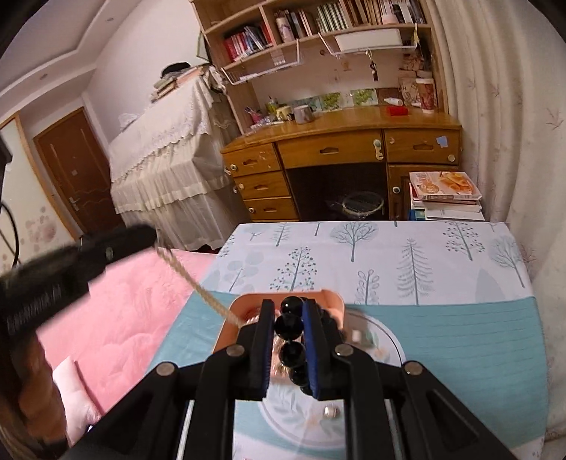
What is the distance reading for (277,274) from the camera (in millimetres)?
430

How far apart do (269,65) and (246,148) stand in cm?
67.0

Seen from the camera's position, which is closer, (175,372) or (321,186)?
(175,372)

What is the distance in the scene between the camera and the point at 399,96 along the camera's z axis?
1.060 meters

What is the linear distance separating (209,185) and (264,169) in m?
0.360

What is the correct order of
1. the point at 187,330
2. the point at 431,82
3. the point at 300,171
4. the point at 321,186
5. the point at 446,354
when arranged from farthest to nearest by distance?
1. the point at 321,186
2. the point at 300,171
3. the point at 431,82
4. the point at 187,330
5. the point at 446,354

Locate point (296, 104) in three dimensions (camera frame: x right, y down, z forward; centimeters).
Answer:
(8.4, -83.8, 136.7)

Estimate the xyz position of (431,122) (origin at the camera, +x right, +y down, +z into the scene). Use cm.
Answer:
(59.2, -45.0, 71.4)

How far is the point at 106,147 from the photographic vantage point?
237.7cm

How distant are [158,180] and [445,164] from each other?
1.668 m

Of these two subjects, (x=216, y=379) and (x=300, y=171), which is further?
(x=300, y=171)

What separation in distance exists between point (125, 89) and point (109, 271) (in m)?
1.912

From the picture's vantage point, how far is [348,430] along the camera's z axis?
0.142 ft

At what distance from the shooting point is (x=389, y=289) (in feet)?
1.066

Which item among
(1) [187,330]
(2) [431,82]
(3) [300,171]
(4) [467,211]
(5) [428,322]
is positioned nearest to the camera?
(5) [428,322]

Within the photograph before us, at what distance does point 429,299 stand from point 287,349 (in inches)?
11.01

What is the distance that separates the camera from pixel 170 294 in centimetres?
67.3

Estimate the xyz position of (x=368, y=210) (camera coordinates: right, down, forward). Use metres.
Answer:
(0.469, -0.112, 1.203)

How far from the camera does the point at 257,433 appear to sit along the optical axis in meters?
0.207

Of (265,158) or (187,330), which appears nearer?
(187,330)

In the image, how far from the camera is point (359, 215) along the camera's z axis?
119.9cm

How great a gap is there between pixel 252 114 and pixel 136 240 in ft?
4.756

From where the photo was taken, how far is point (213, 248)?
64.90 inches
